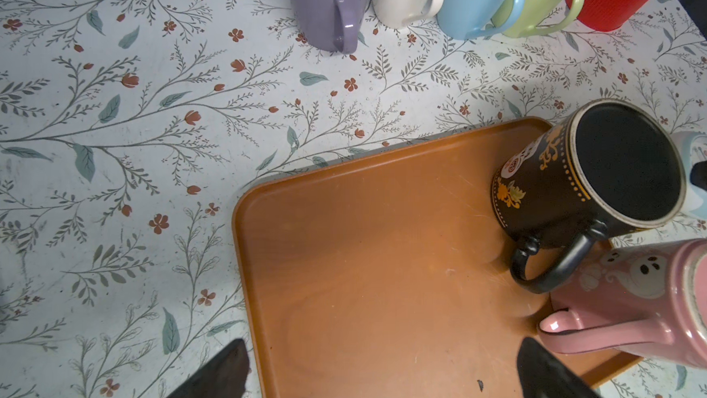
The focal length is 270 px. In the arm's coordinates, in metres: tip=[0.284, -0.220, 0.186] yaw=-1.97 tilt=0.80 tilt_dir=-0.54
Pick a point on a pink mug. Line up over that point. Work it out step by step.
Pink mug: at (666, 304)
Where the gripper would land: (354, 320)
Offset right in the picture ≈ 0.209 m
Offset up in the picture ≈ 0.012 m
Picture right, in the arm's axes = (cos(yaw), sin(yaw)) = (cos(-1.97), sin(-1.97)) = (-0.389, -0.921)
Picture up, in the arm's axes = (-sin(yaw), cos(yaw)) = (0.921, -0.389)
Move = offset right * picture right + offset up * picture up = 0.209 * (-0.389, -0.921) + 0.012 * (0.921, -0.389) = (-0.070, -0.197) m
Target = tip + move = (0.284, -0.220) + (-0.070, -0.197) = (0.214, -0.417) m
Distance to move = sqrt((-0.070)^2 + (-0.197)^2) = 0.209 m
Lined up before moving (within 0.02 m)? 0.209 >= 0.02, so no
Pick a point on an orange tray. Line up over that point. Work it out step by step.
Orange tray: at (372, 270)
Where the gripper would land: (354, 320)
Offset right in the picture ≈ 0.017 m
Offset up in the picture ≈ 0.042 m
Picture right, in the arm's axes = (cos(yaw), sin(yaw)) = (cos(-1.97), sin(-1.97)) = (-0.389, -0.921)
Picture up, in the arm's axes = (-sin(yaw), cos(yaw)) = (0.921, -0.389)
Move = offset right * picture right + offset up * picture up = 0.017 * (-0.389, -0.921) + 0.042 * (0.921, -0.389) = (0.032, -0.032) m
Target = tip + move = (0.284, -0.220) + (0.032, -0.032) = (0.316, -0.252) m
Distance to move = sqrt(0.032^2 + (-0.032)^2) = 0.045 m
Lined up before moving (within 0.02 m)? 0.045 >= 0.02, so no
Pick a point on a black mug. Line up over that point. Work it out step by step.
Black mug: at (582, 191)
Where the gripper would land: (354, 320)
Offset right in the picture ≈ 0.159 m
Offset up in the picture ≈ 0.086 m
Picture right, in the arm's axes = (cos(yaw), sin(yaw)) = (cos(-1.97), sin(-1.97)) = (-0.389, -0.921)
Picture up, in the arm's axes = (-sin(yaw), cos(yaw)) = (0.921, -0.389)
Move = offset right * picture right + offset up * picture up = 0.159 * (-0.389, -0.921) + 0.086 * (0.921, -0.389) = (0.017, -0.180) m
Target = tip + move = (0.284, -0.220) + (0.017, -0.180) = (0.301, -0.400) m
Distance to move = sqrt(0.017^2 + (-0.180)^2) = 0.181 m
Lined up before moving (within 0.02 m)? 0.181 >= 0.02, so no
